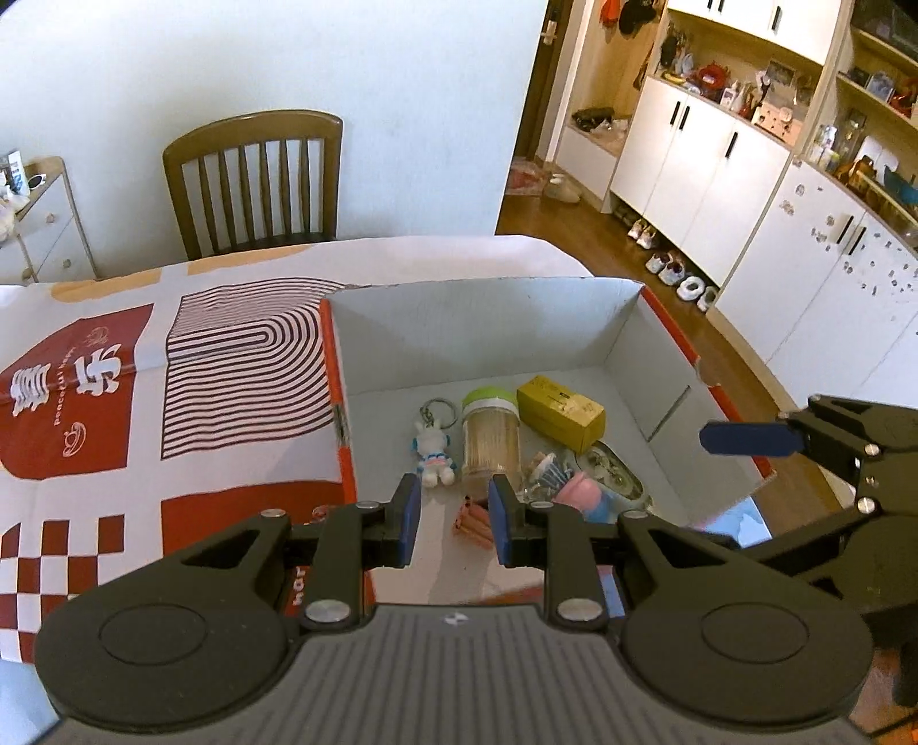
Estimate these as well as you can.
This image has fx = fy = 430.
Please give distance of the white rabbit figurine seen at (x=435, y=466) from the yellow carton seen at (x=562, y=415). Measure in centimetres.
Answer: 10.7 centimetres.
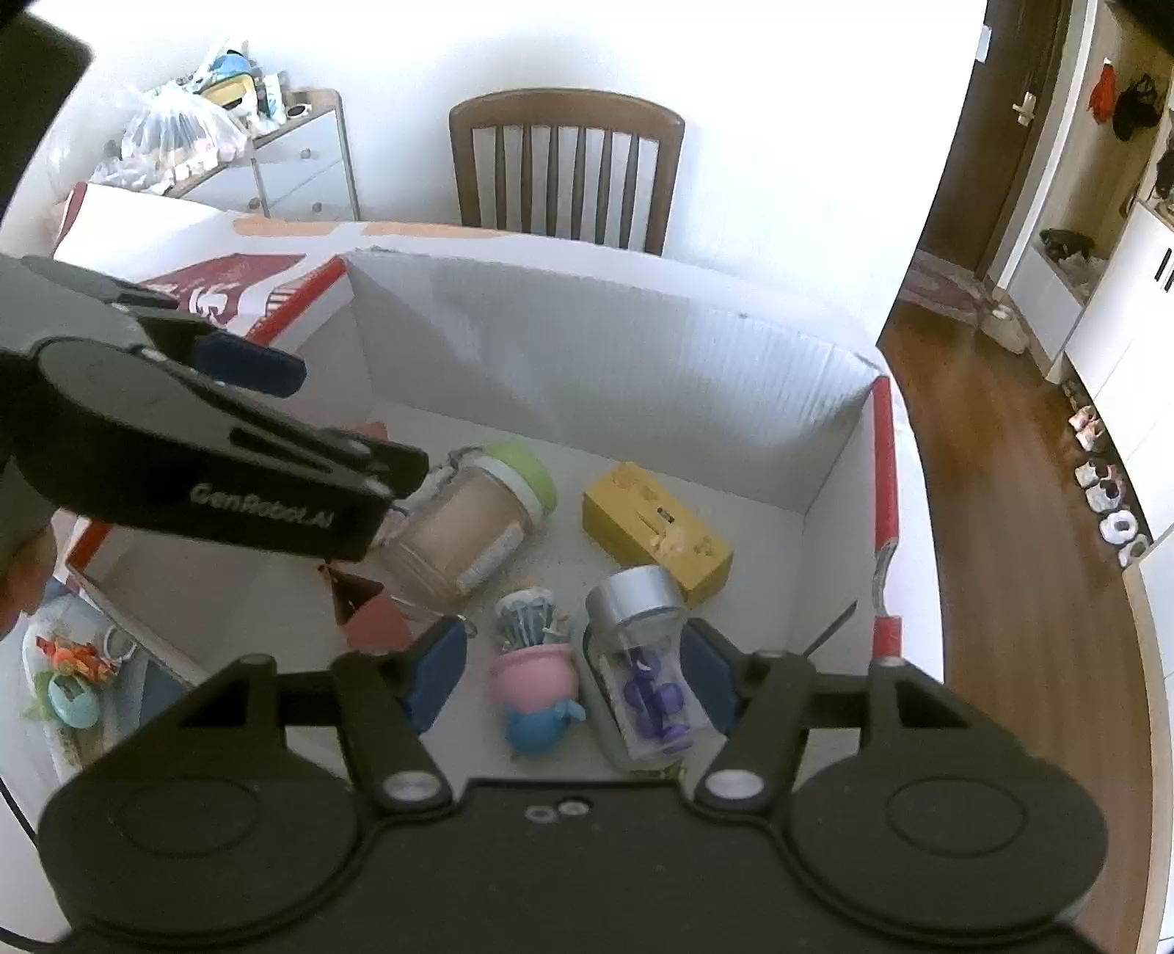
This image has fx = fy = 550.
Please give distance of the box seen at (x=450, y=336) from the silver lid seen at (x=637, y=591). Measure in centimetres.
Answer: 17.1 centimetres.
